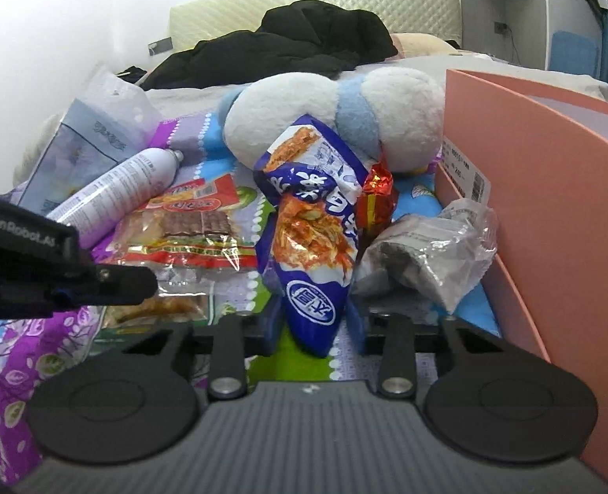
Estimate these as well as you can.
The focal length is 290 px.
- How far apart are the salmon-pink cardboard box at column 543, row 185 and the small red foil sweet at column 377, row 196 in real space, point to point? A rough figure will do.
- 10 cm
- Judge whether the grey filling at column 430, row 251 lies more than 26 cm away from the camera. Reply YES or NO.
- NO
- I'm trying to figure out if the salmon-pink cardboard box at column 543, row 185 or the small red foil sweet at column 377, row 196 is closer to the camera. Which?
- the salmon-pink cardboard box
